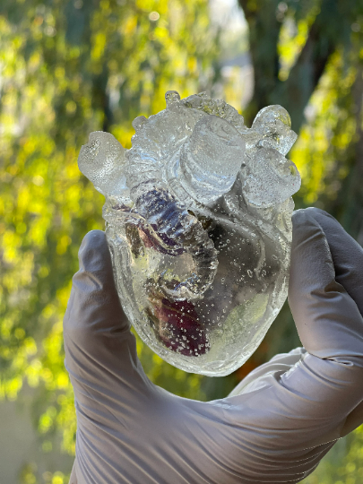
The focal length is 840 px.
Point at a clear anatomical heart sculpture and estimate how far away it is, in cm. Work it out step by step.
Pixel: (199, 226)
Edge pixels: (191, 97), (207, 374)
Apparent size = √((207 - 191)² + (374 - 97)²) = 277 px
Physical size ≈ 9.2 cm
Depth = focal length × physical size / apparent size = 840 × 9.2 / 277 = 27.9 cm
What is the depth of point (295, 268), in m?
0.30
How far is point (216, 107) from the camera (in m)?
0.29
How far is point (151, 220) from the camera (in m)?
0.27
